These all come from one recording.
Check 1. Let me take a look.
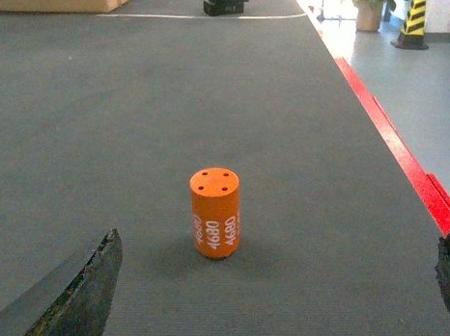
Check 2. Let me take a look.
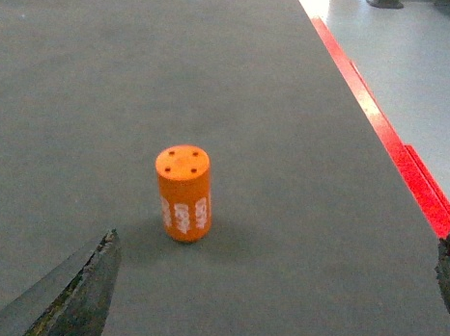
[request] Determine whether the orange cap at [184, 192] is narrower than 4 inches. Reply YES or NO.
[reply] YES
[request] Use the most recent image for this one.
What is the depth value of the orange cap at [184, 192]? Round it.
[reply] 12 inches
